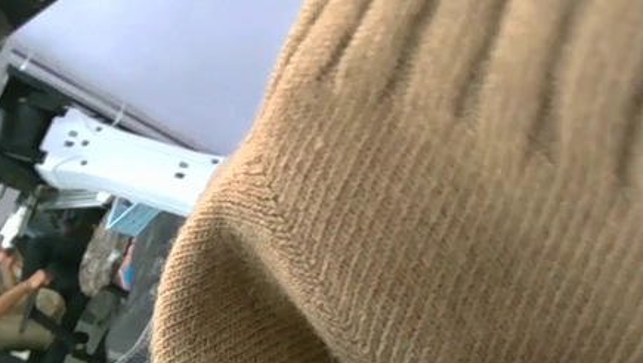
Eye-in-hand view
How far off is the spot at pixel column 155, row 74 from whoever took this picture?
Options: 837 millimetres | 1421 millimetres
837 millimetres
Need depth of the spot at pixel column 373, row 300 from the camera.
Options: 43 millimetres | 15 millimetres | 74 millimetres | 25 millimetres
74 millimetres
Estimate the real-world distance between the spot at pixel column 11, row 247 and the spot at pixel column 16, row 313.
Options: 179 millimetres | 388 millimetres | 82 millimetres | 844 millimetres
388 millimetres
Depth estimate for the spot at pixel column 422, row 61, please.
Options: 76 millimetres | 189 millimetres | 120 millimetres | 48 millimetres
76 millimetres
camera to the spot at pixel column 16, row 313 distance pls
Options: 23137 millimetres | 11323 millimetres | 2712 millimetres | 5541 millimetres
2712 millimetres
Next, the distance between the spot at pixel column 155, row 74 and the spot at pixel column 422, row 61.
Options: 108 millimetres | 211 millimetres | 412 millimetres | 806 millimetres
806 millimetres
